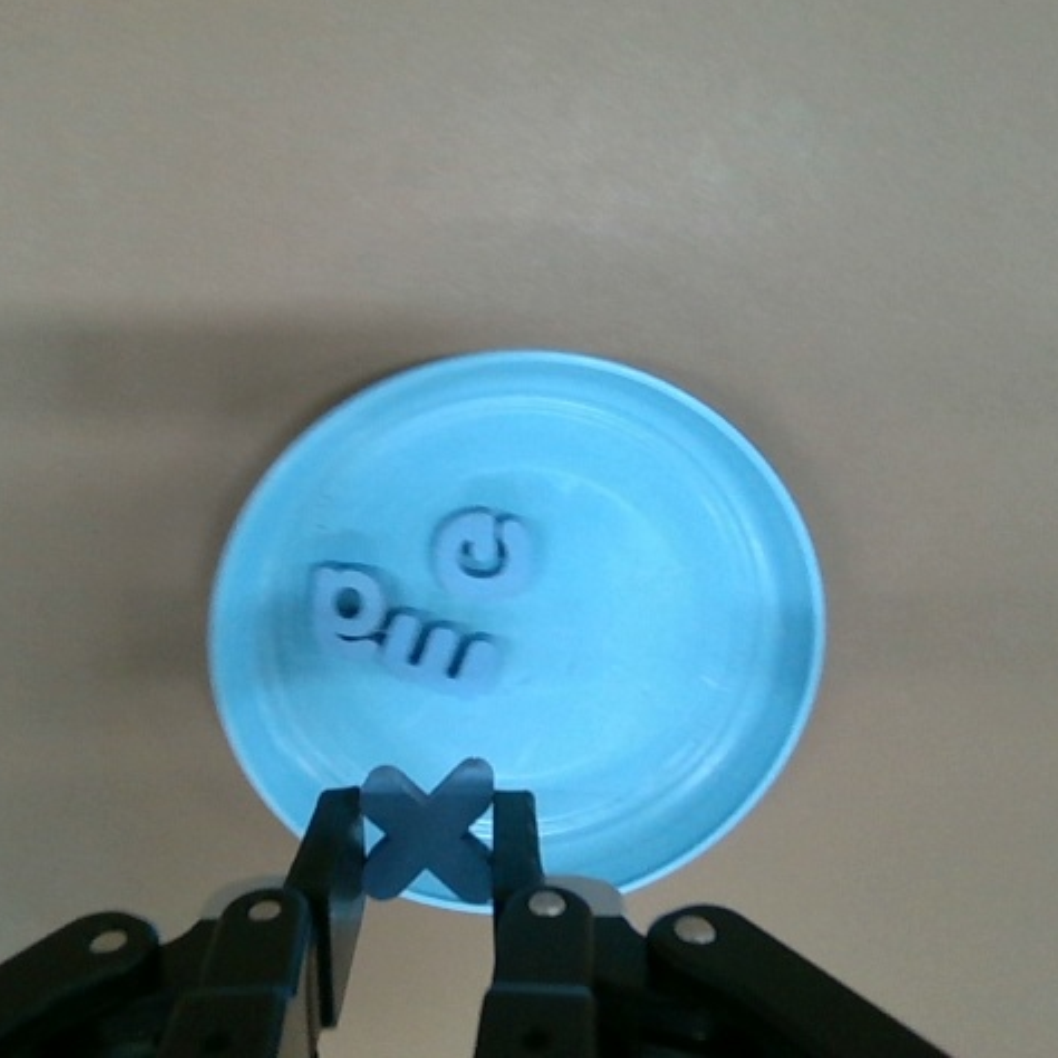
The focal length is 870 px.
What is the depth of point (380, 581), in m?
0.29
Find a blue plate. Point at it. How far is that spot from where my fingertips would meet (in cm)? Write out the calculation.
Where the fingertips would meet: at (426, 840), depth ≈ 16.4 cm
Blue plate: at (525, 561), depth ≈ 28.4 cm
Forward = object depth - fingertip depth = 28.4 - 16.4 = 12.0 cm
Right of the fingertips ≈ 2.5 cm
Down from the fingertips ≈ -4.8 cm
Total distance = sqrt(forward^2 + right^2 + down^2) = sqrt(12.0^2 + 2.5^2 + (-4.8)^2) = 13.2 cm
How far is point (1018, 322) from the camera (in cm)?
27.9
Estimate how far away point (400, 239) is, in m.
0.26
